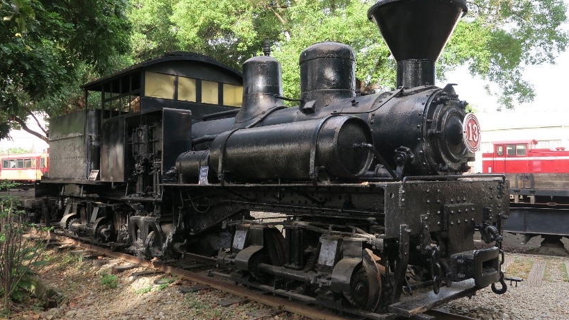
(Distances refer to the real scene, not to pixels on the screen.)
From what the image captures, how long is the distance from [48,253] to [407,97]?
287 inches

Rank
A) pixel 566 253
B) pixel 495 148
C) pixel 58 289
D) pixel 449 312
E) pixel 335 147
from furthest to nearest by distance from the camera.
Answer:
pixel 495 148, pixel 566 253, pixel 58 289, pixel 449 312, pixel 335 147

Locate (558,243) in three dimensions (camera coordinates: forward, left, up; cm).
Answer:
(996, -590, -180)

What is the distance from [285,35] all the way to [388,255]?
1382 cm

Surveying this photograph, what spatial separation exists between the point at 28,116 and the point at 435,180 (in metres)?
17.2

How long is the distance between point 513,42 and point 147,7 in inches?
558

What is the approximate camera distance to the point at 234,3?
682 inches

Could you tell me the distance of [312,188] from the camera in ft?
16.7

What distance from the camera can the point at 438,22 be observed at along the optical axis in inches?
214

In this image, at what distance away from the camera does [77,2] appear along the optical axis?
8669 millimetres

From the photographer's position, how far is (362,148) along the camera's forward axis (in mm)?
4666

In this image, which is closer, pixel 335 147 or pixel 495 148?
pixel 335 147

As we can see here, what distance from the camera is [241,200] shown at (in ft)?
20.4

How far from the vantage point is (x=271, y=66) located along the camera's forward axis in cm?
703

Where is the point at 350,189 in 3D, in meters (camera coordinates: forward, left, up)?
(4.77, -0.68, -0.31)

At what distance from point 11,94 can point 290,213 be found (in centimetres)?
477

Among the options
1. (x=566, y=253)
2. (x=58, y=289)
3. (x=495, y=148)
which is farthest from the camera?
(x=495, y=148)

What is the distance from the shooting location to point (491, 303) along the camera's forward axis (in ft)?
18.6

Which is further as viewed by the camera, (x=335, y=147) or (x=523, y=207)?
(x=523, y=207)

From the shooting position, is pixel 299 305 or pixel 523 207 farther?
pixel 523 207

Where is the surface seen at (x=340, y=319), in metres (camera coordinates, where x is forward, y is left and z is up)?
(4.77, -0.58, -1.64)

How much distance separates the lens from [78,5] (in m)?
8.75

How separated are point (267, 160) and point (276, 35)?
13.8 meters
